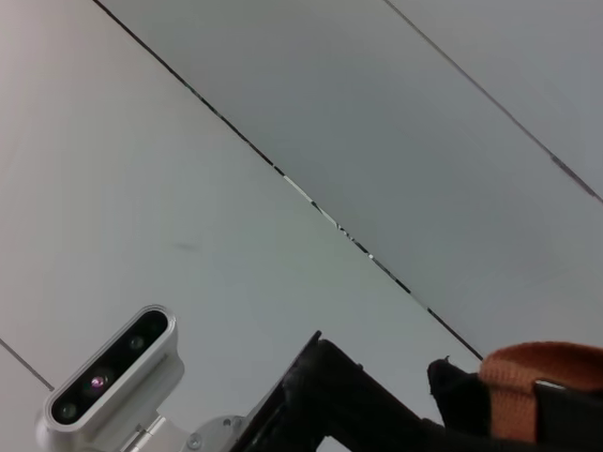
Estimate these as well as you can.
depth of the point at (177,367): 15 in
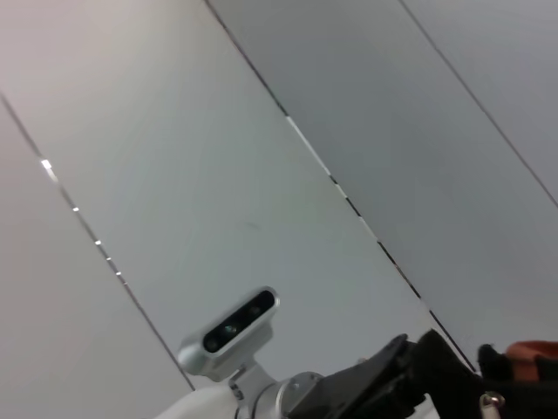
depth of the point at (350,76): 33 in
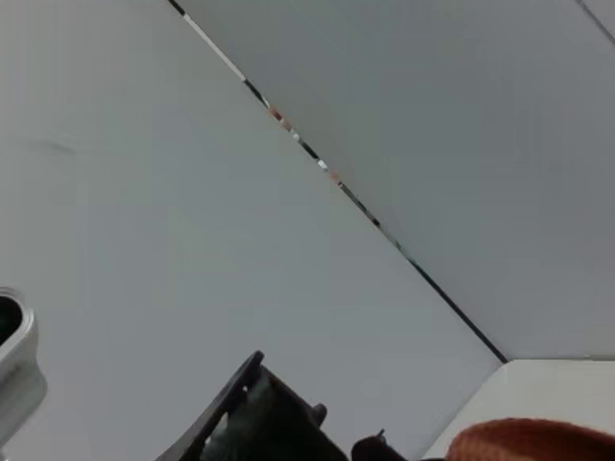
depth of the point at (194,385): 35 in
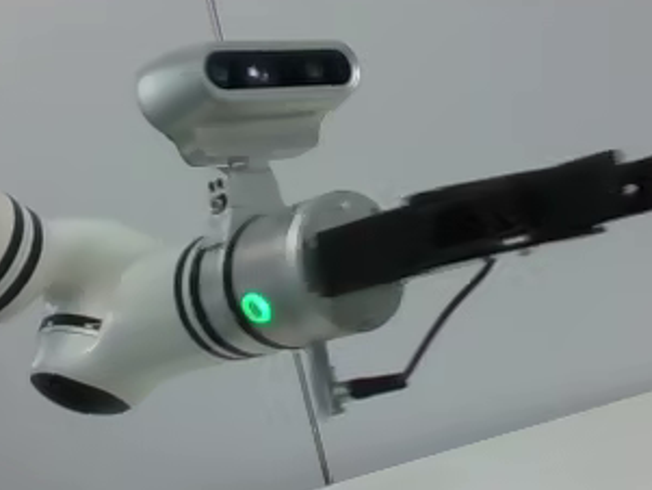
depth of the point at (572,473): 32 in
